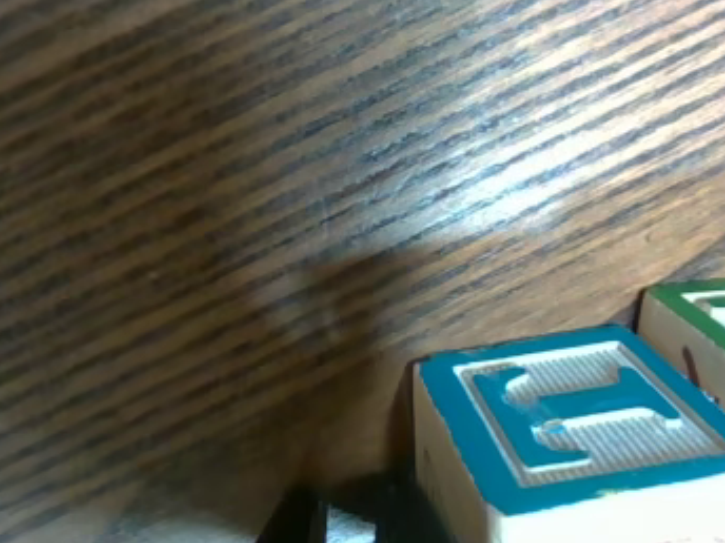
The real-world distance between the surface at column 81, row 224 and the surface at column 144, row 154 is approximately 1.1 cm.
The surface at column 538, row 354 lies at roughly 8.8 cm from the camera.
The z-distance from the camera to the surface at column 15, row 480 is 8.5 cm.
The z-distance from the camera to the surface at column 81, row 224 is 7.4 cm.
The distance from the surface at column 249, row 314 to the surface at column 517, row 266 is 3.4 cm.
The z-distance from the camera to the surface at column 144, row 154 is 7.2 cm.
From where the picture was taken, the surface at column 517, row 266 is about 8.7 cm away.
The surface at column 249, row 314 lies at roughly 8.2 cm from the camera.
